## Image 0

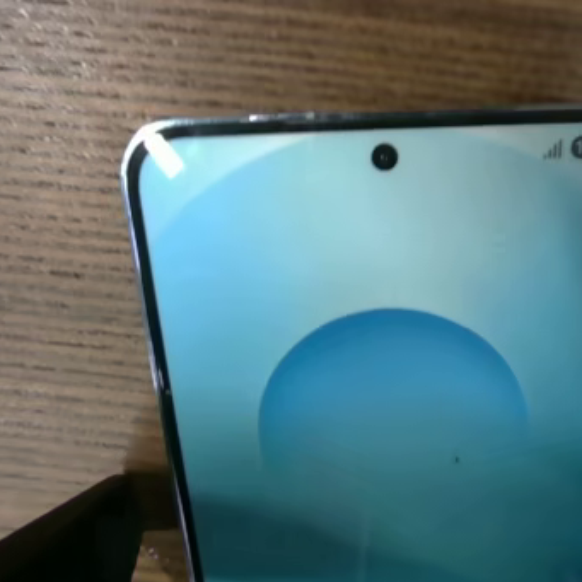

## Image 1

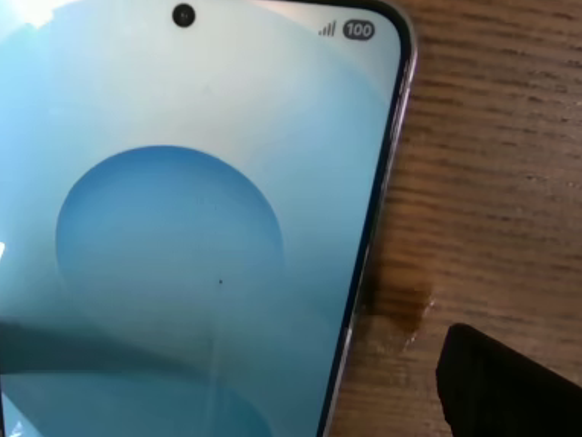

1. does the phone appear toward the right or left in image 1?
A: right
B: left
B: left
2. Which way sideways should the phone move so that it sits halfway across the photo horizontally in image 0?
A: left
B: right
A: left
